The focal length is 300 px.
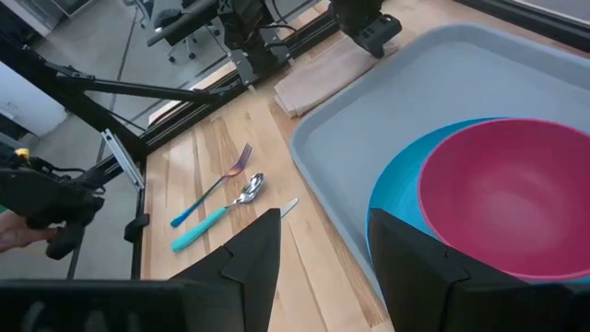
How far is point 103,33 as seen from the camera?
4.229 meters

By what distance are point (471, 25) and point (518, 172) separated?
29.9 centimetres

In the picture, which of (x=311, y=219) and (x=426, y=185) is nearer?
(x=426, y=185)

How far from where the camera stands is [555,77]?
1.262ft

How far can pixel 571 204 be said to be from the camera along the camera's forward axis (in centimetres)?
26.9

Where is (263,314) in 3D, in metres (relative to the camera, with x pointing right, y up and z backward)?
(-0.009, -0.038, -0.078)

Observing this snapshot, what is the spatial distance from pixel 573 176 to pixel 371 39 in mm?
303

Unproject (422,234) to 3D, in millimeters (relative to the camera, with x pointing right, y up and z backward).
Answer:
(35, -19, -84)

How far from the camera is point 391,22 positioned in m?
0.431

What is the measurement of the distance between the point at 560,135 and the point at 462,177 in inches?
3.48

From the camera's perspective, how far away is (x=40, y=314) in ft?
0.119

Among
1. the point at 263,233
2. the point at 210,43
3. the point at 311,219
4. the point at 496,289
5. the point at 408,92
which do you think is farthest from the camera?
the point at 210,43

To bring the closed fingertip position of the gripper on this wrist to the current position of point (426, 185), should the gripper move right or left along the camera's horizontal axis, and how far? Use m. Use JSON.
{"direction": "right", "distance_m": 0.117}

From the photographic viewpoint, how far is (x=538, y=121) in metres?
0.274

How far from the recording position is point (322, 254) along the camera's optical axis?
1.258 feet

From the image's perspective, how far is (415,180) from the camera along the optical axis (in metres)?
0.378

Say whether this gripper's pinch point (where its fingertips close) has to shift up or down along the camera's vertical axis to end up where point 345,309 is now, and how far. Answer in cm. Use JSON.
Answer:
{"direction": "down", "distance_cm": 14.0}

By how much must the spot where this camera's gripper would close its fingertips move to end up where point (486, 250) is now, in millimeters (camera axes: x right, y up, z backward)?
(176, -63, -184)

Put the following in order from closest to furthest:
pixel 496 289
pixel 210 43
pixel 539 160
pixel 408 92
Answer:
1. pixel 496 289
2. pixel 539 160
3. pixel 408 92
4. pixel 210 43

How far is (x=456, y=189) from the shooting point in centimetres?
31.9

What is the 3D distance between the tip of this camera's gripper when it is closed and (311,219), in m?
0.317

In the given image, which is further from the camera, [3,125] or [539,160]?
[3,125]

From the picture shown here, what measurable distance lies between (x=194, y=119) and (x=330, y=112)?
364mm

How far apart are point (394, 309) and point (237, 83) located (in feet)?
2.242

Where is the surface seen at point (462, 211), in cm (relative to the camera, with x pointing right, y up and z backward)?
(17.5, -4.6, -31.6)

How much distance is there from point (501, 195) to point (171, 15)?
3.869 ft
